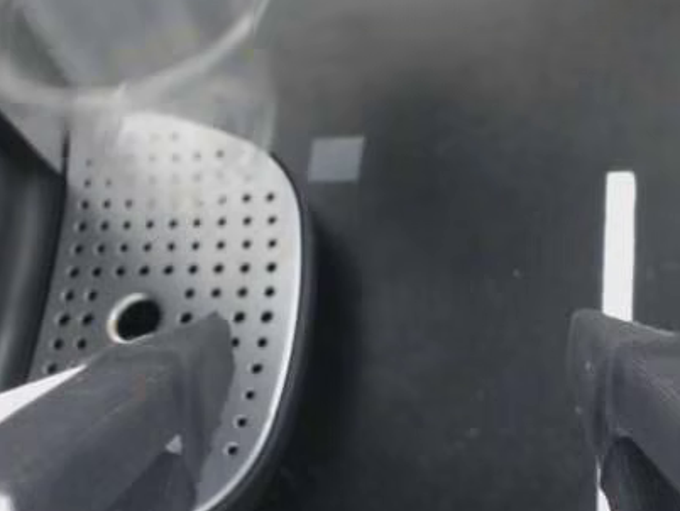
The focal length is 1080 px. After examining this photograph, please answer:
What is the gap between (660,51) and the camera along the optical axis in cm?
38.3

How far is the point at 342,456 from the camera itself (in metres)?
0.35

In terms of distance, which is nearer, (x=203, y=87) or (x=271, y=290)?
(x=271, y=290)

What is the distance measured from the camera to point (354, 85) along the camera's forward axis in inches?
16.27

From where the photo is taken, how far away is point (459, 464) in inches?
13.34

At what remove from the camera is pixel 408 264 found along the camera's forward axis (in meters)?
0.37

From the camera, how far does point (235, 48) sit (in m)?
0.44

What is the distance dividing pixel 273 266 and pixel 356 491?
0.263ft

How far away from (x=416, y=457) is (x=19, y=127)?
17.9cm

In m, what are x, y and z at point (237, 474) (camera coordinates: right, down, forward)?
(-0.031, 0.067, 0.330)

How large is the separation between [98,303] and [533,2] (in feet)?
0.64

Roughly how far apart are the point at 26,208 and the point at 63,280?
3.1cm

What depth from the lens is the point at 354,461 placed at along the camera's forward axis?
34.9cm

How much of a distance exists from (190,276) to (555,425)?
132 millimetres

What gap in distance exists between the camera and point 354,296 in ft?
1.23

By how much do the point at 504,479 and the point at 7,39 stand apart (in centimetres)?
22.9

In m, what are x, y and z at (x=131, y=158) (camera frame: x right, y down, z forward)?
(-0.076, -0.036, 0.400)

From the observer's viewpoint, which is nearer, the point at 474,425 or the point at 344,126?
the point at 474,425

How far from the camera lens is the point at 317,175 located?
40.0cm

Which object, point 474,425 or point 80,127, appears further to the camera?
point 80,127

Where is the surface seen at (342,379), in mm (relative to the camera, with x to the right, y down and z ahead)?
(1, 42, 362)
